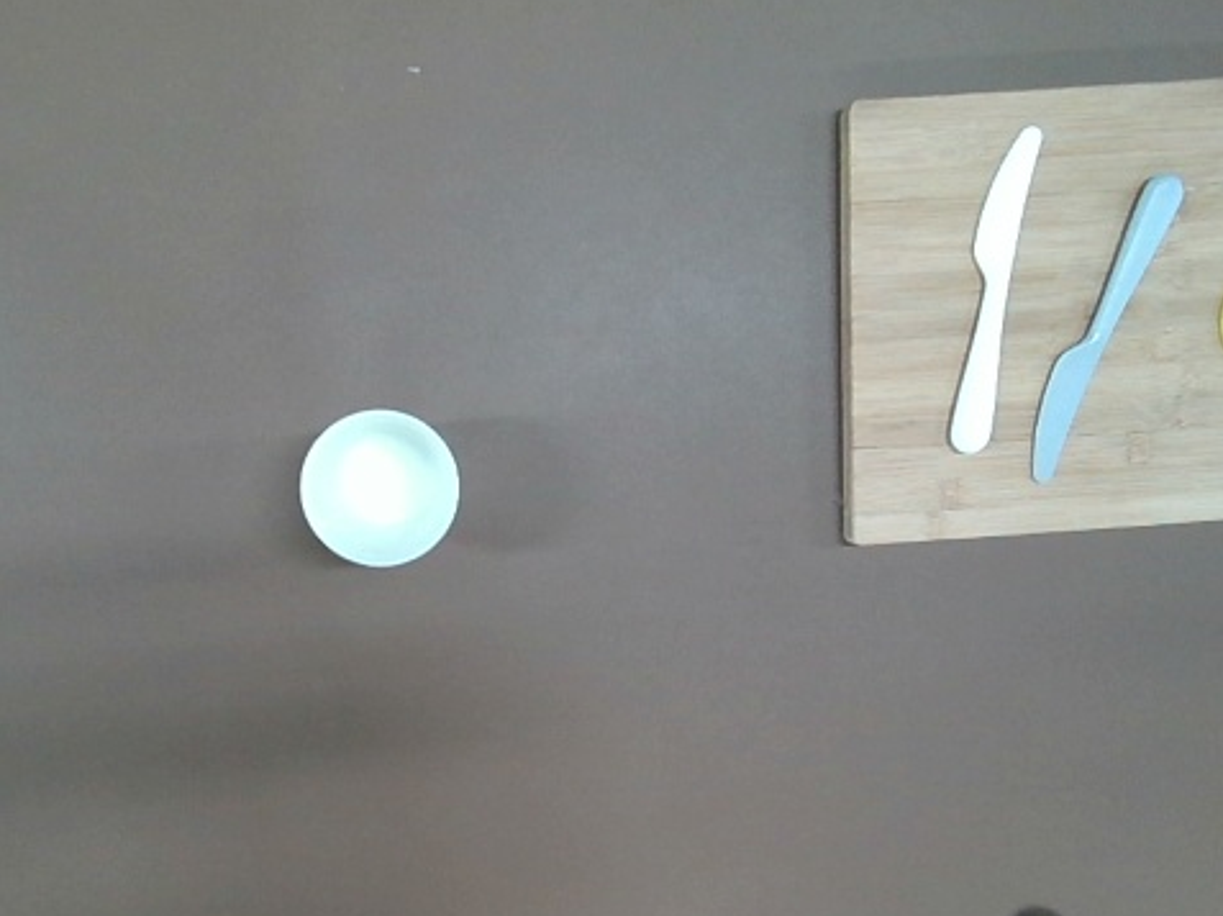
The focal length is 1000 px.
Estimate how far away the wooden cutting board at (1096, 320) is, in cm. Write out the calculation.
Actual size ≈ 23.9 cm
Edge pixels: (1083, 88), (1109, 526)
Apparent size = √((1109 − 1083)² + (526 − 88)²) = 439 px
Distance = focal length × actual size / apparent size = 1000 × 23.9 / 439 = 54.4 cm
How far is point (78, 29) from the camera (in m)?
0.510
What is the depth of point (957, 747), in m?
0.607
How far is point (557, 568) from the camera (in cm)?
57.5
